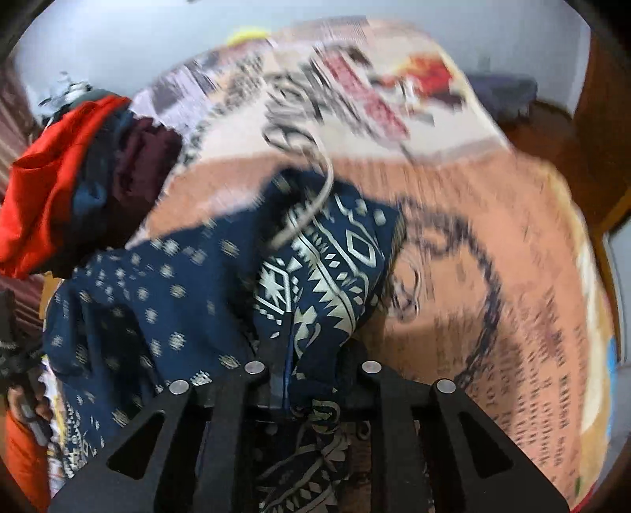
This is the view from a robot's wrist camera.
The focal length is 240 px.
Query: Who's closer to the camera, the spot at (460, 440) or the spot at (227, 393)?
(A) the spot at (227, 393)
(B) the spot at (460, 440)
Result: B
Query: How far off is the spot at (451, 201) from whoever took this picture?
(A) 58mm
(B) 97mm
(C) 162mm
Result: C
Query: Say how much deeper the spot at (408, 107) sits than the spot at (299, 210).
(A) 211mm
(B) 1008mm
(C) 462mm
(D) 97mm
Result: D
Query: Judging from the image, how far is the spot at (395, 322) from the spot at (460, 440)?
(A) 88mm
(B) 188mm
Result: A
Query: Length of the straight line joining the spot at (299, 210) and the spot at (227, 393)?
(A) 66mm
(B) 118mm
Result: B
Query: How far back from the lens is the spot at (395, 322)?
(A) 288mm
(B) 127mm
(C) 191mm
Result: B
